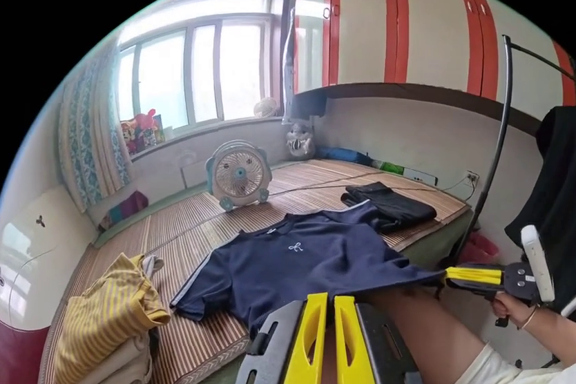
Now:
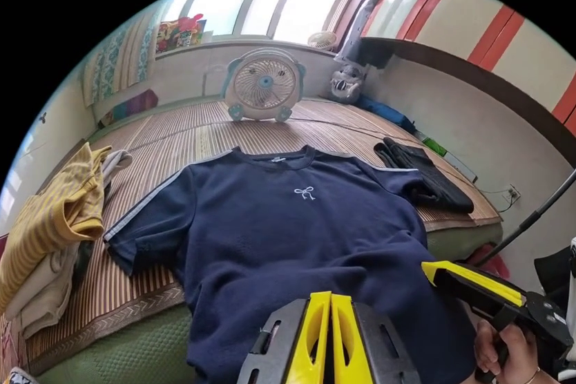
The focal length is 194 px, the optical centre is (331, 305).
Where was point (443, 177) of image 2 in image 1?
[402, 198]
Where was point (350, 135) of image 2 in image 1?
[319, 194]
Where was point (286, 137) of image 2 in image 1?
[271, 212]
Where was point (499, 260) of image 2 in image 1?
[483, 239]
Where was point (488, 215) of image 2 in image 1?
[454, 209]
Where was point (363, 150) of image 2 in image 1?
[332, 204]
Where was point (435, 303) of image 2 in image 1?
[409, 301]
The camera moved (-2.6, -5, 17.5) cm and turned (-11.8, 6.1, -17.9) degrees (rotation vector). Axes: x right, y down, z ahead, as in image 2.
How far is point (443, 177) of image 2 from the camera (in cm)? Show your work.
Same point in image 1: (402, 198)
Lens distortion: too large to triangulate
Estimated depth ≈ 73.0 cm
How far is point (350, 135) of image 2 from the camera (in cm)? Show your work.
Same point in image 1: (319, 194)
Lens distortion: too large to triangulate
Estimated depth ≈ 75.8 cm
